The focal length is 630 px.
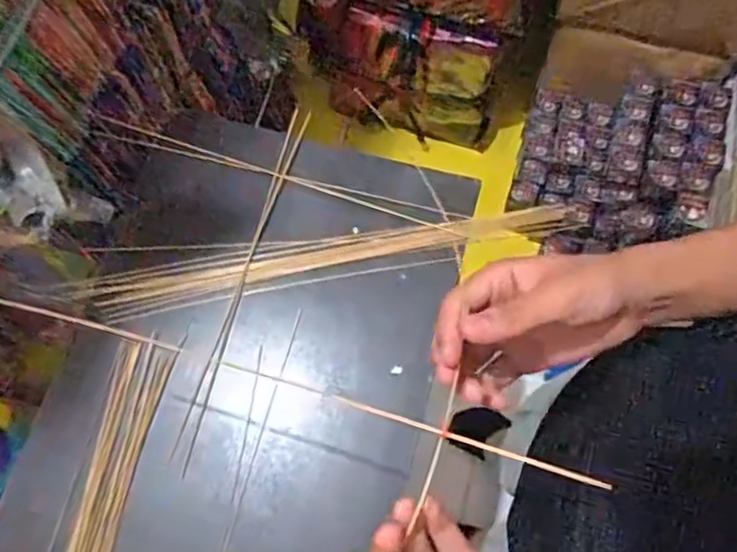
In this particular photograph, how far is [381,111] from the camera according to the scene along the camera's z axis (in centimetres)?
152.7

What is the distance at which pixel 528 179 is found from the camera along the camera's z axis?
139.6 cm

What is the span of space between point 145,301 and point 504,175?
1.18 meters

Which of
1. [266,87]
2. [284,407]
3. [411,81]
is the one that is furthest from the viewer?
[411,81]

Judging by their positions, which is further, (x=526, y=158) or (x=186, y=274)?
(x=526, y=158)

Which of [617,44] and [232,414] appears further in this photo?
[617,44]

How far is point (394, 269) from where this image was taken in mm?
724

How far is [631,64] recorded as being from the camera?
1342mm

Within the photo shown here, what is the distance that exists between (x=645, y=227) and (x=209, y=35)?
3.043ft

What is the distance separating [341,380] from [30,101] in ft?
1.57

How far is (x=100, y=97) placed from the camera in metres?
0.85

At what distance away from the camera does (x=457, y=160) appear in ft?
5.51

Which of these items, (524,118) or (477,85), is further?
(524,118)

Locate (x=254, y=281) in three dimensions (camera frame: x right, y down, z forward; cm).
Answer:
(-12.8, 0.7, 70.8)

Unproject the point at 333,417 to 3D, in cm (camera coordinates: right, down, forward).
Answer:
(-3.7, 14.9, 66.9)

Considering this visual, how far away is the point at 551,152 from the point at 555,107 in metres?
0.13

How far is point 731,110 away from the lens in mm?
1293

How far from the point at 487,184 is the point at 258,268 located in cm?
108.7

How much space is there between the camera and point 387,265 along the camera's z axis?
2.375 ft

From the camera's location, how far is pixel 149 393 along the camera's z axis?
2.248 ft

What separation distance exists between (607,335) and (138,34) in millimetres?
782

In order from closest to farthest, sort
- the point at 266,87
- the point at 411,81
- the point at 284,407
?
the point at 284,407
the point at 266,87
the point at 411,81

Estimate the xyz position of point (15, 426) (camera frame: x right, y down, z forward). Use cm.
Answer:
(-71.4, 30.5, 128.1)
